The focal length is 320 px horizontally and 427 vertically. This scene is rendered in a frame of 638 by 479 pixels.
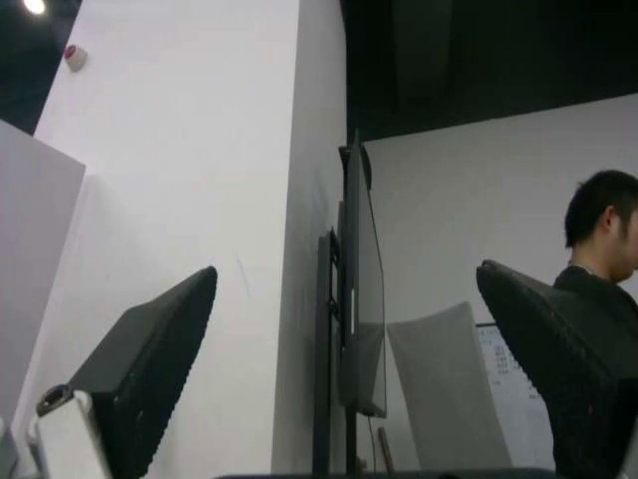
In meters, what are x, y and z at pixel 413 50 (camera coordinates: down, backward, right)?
(-1.084, -2.433, 0.714)

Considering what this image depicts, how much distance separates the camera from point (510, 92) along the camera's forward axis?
2730 mm

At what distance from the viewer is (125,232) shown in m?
1.064

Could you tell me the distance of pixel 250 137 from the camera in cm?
105.5

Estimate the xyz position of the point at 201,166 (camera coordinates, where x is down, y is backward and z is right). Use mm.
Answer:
(-186, -1066, -388)

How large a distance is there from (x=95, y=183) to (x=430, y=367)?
57.32 inches

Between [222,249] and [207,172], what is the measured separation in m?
0.222

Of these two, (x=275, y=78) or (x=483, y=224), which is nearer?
(x=275, y=78)

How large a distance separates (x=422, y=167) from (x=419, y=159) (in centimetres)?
6.2

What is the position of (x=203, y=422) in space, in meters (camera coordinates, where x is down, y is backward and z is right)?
(0.349, -0.835, -0.300)

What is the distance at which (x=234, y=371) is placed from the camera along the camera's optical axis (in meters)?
0.853

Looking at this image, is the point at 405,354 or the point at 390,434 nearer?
the point at 405,354

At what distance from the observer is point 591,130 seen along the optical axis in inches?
100.62

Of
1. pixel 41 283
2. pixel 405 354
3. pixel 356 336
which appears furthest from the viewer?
pixel 405 354

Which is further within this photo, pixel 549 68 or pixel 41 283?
pixel 549 68

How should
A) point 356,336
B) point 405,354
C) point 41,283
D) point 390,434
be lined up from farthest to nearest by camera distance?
point 390,434 → point 405,354 → point 41,283 → point 356,336

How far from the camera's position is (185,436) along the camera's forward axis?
83.6 centimetres

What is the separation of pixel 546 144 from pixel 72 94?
315.4cm

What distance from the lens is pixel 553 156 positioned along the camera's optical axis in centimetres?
257.0

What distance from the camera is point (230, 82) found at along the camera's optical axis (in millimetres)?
1143

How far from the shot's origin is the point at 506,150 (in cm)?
267.8

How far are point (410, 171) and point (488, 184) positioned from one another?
0.631 m

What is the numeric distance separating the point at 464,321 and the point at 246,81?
1.089m
